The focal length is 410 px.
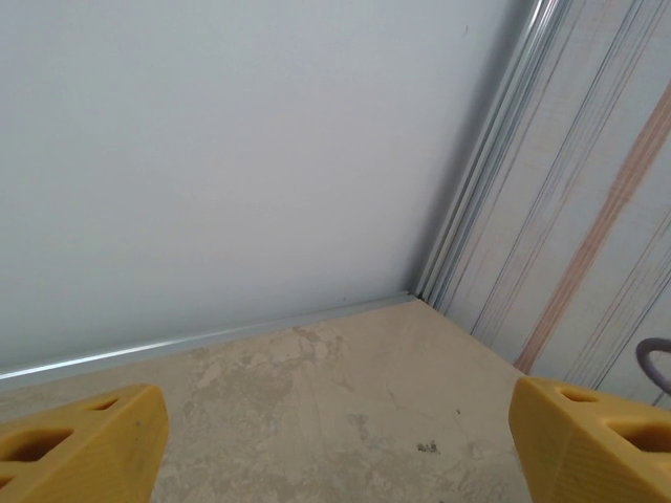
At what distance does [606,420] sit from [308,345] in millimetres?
592

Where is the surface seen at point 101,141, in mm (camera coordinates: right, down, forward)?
(-263, -125, 464)

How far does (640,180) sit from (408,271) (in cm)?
49.4

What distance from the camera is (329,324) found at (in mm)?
714

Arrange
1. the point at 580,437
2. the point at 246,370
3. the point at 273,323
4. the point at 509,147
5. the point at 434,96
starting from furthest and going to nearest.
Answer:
1. the point at 509,147
2. the point at 434,96
3. the point at 273,323
4. the point at 246,370
5. the point at 580,437

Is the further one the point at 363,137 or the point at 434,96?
the point at 434,96

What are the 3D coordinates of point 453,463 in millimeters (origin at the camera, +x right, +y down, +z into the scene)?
(150, 262, 503)

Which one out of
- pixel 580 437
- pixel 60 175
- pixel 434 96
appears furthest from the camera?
pixel 434 96

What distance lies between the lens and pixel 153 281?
58.9 cm

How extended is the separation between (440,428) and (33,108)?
610mm

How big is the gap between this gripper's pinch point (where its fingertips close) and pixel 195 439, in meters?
0.406

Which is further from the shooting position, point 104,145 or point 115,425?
point 104,145

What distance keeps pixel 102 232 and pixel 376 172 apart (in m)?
0.469

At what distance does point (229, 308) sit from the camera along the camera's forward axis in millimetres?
701

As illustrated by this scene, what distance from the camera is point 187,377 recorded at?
51.1 centimetres

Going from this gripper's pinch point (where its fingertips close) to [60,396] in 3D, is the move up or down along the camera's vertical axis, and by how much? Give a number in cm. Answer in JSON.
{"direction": "down", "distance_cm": 12.1}

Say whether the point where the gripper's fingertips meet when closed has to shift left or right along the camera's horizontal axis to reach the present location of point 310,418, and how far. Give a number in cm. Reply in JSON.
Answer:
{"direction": "left", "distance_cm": 2.8}

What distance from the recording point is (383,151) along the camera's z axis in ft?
2.474

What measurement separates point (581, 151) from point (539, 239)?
0.172 meters

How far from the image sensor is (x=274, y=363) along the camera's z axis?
58.1 cm

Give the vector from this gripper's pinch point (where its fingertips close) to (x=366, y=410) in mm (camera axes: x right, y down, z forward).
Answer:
(44, 177, 453)

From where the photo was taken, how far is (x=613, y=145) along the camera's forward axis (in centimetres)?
68.3

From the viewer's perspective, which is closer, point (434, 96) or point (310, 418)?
point (310, 418)

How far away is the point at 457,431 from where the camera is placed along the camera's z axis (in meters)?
0.557

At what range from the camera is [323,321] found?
2.354 ft

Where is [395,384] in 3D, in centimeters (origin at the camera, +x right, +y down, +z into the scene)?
(9.6, 19.9, 61.5)

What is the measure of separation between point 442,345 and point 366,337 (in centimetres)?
15.3
